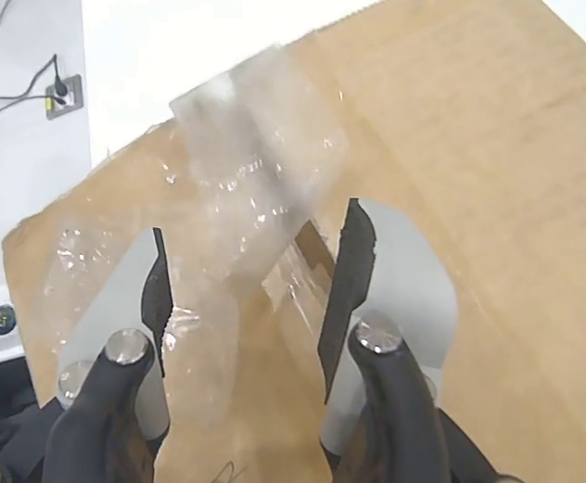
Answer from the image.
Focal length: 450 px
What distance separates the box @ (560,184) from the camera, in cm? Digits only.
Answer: 14.4
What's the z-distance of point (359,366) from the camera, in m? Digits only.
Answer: 0.077
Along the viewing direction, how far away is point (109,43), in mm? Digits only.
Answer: 418
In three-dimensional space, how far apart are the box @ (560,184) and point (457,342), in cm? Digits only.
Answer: 6.0
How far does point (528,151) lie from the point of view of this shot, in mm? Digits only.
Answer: 149
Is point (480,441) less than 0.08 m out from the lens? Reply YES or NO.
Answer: NO
